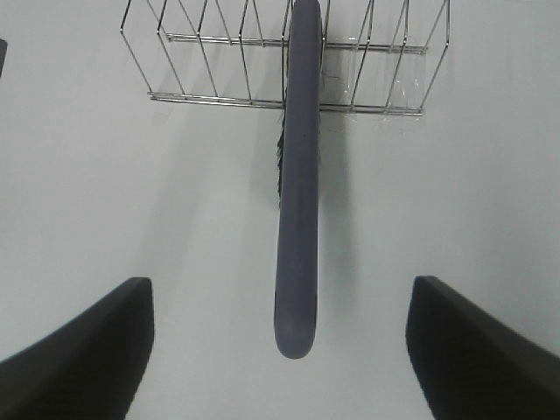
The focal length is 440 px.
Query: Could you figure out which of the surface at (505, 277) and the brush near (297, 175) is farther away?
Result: It would be the surface at (505, 277).
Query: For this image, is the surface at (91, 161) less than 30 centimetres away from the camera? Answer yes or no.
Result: no
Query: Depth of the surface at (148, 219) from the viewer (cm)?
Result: The camera is 44.6 centimetres from the surface at (148, 219).
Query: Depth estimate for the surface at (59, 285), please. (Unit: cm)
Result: Roughly 42.8 centimetres.
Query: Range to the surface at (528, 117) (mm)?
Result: That's 462 millimetres.
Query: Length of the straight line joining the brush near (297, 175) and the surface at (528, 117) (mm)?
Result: Around 303 millimetres.
